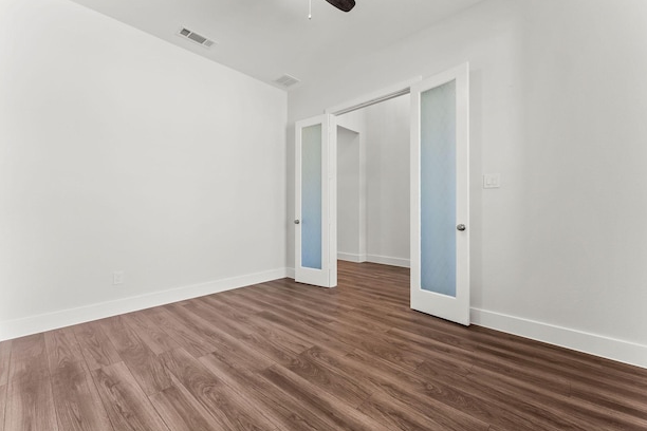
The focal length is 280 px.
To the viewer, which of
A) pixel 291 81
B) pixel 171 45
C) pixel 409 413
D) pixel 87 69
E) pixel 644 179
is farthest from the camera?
pixel 291 81

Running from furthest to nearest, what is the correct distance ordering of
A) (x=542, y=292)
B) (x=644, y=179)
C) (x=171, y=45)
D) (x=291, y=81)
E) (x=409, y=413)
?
(x=291, y=81), (x=171, y=45), (x=542, y=292), (x=644, y=179), (x=409, y=413)

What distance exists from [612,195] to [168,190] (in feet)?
13.5

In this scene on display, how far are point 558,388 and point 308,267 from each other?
9.82 ft

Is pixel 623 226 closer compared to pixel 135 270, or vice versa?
pixel 623 226

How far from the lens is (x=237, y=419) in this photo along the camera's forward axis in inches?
55.8

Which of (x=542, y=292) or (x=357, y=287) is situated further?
(x=357, y=287)

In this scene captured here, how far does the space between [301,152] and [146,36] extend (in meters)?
2.23

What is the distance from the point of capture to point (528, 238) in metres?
2.33

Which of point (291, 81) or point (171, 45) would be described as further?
point (291, 81)

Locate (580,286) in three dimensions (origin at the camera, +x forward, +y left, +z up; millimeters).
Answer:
(2082, -1951, -540)

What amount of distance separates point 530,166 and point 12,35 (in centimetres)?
455

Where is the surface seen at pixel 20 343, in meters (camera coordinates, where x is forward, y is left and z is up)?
(2.29, 2.42, -1.03)

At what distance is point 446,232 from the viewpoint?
2.73 metres

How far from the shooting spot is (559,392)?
1.57 m

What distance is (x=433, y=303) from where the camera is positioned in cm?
275

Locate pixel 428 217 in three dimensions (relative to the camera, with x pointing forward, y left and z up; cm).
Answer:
(289, -110, -2)

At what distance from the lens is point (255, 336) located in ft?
7.76

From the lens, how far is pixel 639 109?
1.85 m

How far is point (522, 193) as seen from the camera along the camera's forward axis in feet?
7.73

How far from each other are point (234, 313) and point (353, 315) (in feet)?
4.05

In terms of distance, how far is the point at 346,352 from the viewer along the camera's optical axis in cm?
207

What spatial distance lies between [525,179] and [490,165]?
12.3 inches
